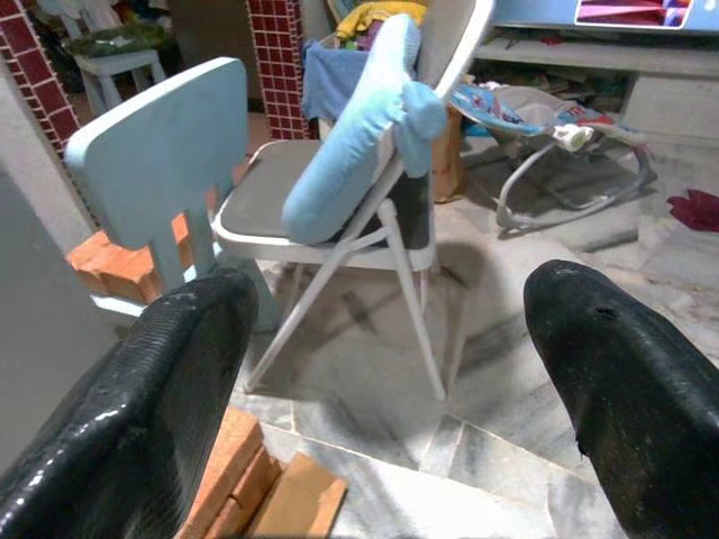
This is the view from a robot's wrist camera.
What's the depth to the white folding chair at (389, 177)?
About 59.1 cm from the camera.
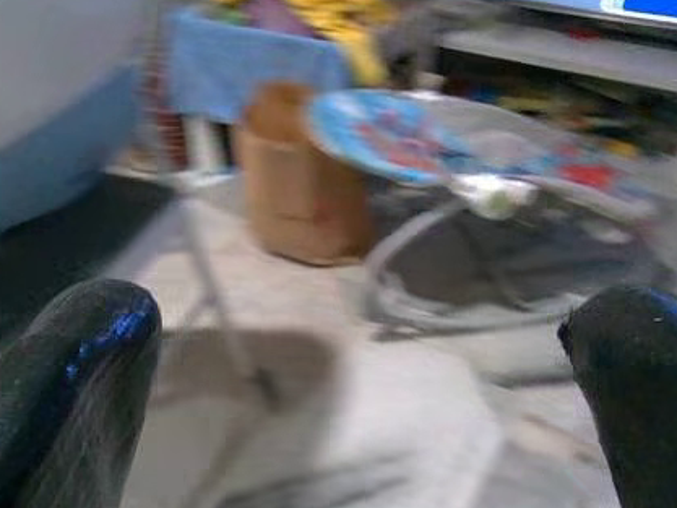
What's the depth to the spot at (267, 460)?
About 98.8 cm from the camera.
